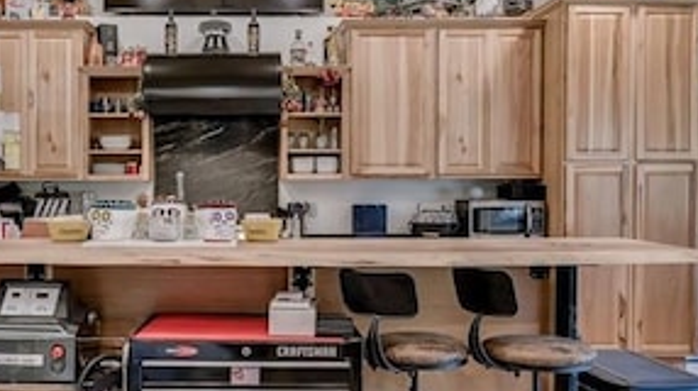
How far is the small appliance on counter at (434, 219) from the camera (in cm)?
523.4
